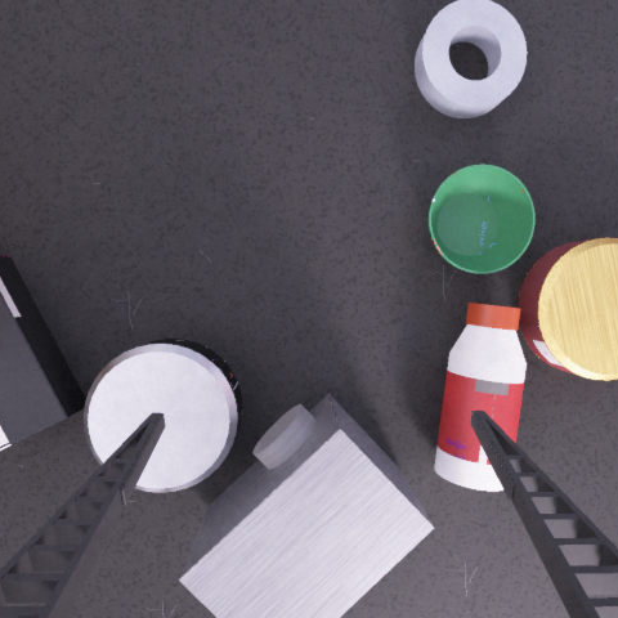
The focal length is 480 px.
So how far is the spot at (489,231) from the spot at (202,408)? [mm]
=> 207
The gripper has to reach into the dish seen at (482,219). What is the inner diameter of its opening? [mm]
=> 62
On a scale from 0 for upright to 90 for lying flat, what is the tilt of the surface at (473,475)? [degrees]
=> 69
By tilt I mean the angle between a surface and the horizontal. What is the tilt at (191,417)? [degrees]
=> 0
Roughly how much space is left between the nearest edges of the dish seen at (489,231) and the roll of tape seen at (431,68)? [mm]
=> 36
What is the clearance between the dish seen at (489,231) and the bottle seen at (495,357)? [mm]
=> 18
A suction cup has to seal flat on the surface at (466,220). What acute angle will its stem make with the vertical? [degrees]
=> 0
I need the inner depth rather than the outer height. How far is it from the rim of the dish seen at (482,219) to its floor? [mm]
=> 24
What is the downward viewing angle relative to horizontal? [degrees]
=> 87
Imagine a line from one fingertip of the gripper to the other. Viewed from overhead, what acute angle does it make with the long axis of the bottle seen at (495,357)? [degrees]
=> 83
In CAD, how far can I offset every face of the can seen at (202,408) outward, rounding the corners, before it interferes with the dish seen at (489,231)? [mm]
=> 143
